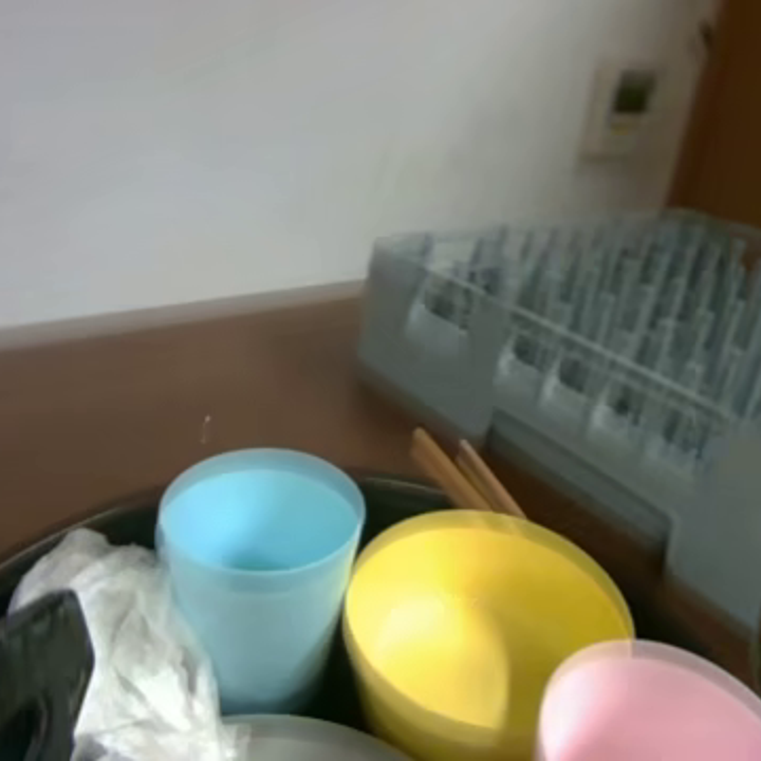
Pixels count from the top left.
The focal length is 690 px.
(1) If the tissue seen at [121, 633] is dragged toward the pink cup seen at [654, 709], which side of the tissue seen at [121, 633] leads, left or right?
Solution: right
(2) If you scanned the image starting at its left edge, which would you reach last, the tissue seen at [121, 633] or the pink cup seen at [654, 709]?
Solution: the pink cup
